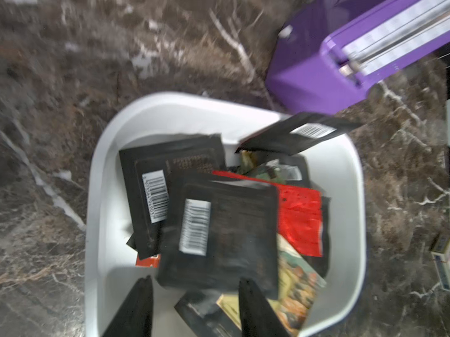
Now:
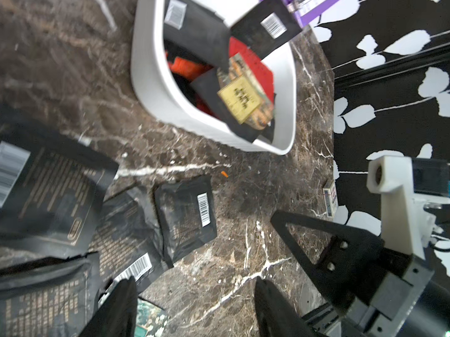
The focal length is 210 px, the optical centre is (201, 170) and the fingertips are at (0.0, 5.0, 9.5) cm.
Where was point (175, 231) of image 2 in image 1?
out of view
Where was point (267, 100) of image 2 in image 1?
[306, 267]
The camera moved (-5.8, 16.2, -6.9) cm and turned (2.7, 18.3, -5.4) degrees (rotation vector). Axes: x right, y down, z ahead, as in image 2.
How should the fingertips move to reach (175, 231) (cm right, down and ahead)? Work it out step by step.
Match in image 1: out of view, so can't triangulate
Depth by eye: about 22.4 cm
Right of the camera: about -2.7 cm
Down from the camera: about 6.1 cm
From the fingertips = (right, down, depth) - fingertips = (-2.7, 6.1, 22.4) - (0.0, 5.0, 9.5) = (-2.7, 1.1, 12.9) cm
Would the fingertips close on that exact spot? no
